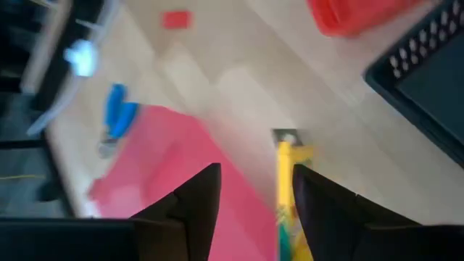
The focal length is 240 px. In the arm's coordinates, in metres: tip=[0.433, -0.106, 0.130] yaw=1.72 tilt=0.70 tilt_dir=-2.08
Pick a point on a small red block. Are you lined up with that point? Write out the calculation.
Small red block: pixel (176, 18)
Spot straight below the gripper: (324, 159)
Error right in the image ~ -0.185 m
Error up in the image ~ 0.188 m
Image right, in the arm's axes = (cos(yaw), sin(yaw)) = (cos(1.72), sin(1.72)) = (-0.149, 0.989)
Image up, in the arm's axes = (-sin(yaw), cos(yaw)) = (-0.989, -0.149)
Move = error right * image right + error up * image up = -0.185 * (-0.149, 0.989) + 0.188 * (-0.989, -0.149) = (-0.158, -0.211) m
Target = tip + move = (0.433, -0.106) + (-0.158, -0.211) = (0.275, -0.317) m
Distance to move = sqrt((-0.158)**2 + (-0.211)**2) = 0.264 m
Lined up (within 0.02 m)? 0.264 >= 0.02, so no
